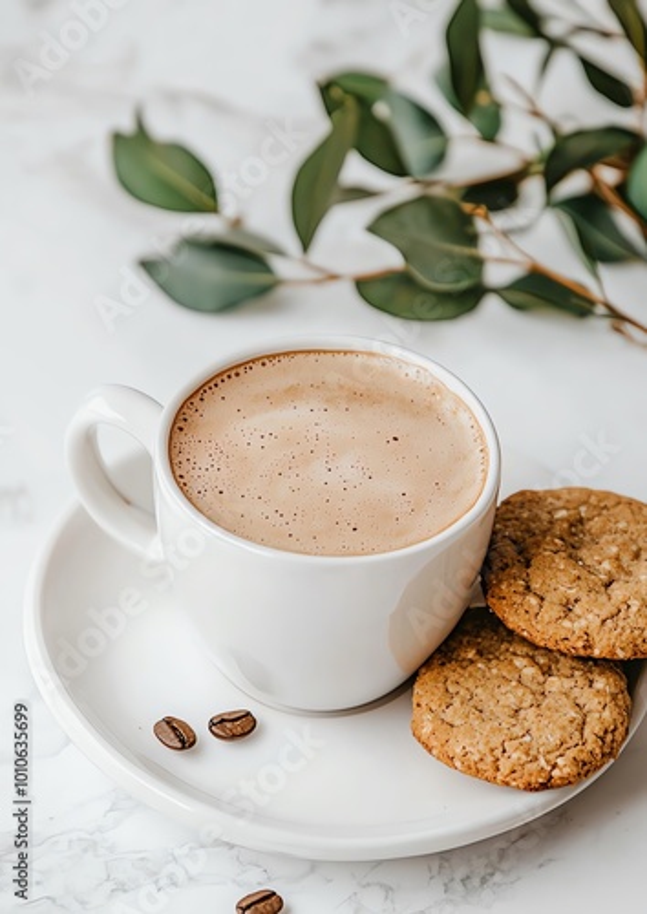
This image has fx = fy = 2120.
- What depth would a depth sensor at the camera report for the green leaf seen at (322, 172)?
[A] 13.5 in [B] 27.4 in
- [B]
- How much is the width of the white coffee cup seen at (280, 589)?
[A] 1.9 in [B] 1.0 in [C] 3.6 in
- [C]
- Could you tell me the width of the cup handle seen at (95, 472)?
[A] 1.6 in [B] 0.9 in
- [B]
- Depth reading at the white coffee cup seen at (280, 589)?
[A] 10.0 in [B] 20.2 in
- [B]
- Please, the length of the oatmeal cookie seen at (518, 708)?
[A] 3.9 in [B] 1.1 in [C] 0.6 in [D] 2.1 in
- [D]
